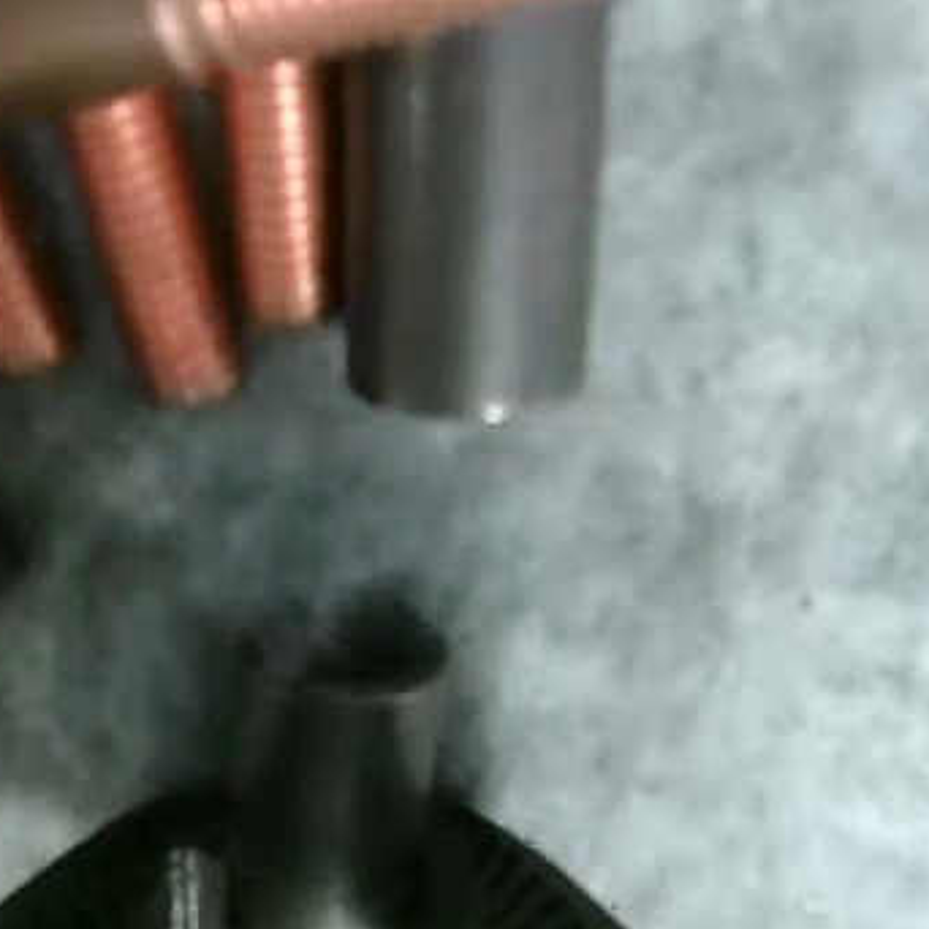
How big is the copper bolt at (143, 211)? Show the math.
Real size ≈ 2.2 cm
Edge pixels: (115, 99), (192, 402)
Apparent size = √((192 - 115)² + (402 - 99)²) = 313 px
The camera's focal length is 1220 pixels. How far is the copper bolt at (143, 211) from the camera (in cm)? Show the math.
Distance from the camera = focal length · real size / apparent size = 1220 · 2.2 / 313 = 8.6 cm
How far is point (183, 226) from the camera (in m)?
0.089
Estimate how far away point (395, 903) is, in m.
0.112
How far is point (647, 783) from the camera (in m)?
0.117
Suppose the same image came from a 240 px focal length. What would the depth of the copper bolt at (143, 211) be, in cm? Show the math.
Distance from the camera = focal length · real size / apparent size = 240 · 2.2 / 313 = 1.7 cm
